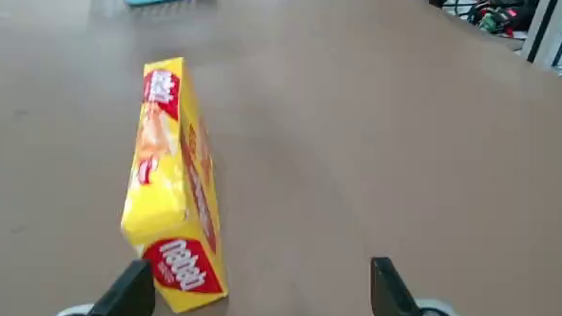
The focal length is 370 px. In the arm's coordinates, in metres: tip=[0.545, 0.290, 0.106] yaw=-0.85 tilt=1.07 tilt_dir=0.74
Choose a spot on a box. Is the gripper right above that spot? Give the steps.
Box: at (171, 187)
Where the gripper would land: below the picture
Offset right in the picture ≈ -0.056 m
Offset up in the picture ≈ 0.053 m
Picture right, in the arm's axes = (cos(yaw), sin(yaw)) = (cos(-0.85), sin(-0.85)) = (0.660, -0.751)
Picture up, in the arm's axes = (-sin(yaw), cos(yaw)) = (0.751, 0.660)
Move = offset right · picture right + offset up · picture up = -0.056 · (0.660, -0.751) + 0.053 · (0.751, 0.660) = (0.003, 0.077) m
Goal = tip + move = (0.545, 0.290) + (0.003, 0.077) = (0.548, 0.367) m
Length of the move = √(0.003² + 0.077²) = 0.077 m
Lined up (within 0.02 m)? 0.077 ≥ 0.02, so no
